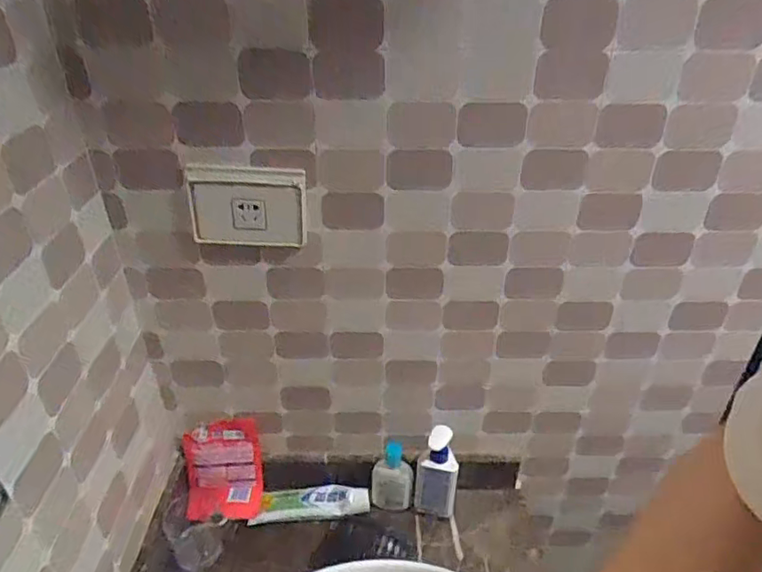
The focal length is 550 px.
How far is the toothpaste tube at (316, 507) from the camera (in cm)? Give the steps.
Endpoints: (250, 519), (371, 509)
Actual size ≈ 18.7 cm
Apparent size = √((371 - 250)² + (519 - 509)²) = 121 px
Distance = focal length · actual size / apparent size = 550 · 18.7 / 121 = 85.0 cm
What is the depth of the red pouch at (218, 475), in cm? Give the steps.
Endpoints: (233, 417), (233, 520)
Actual size ≈ 15.5 cm
Apparent size = 520 - 417 = 103 px
Distance = focal length · actual size / apparent size = 550 · 15.5 / 103 = 82.8 cm
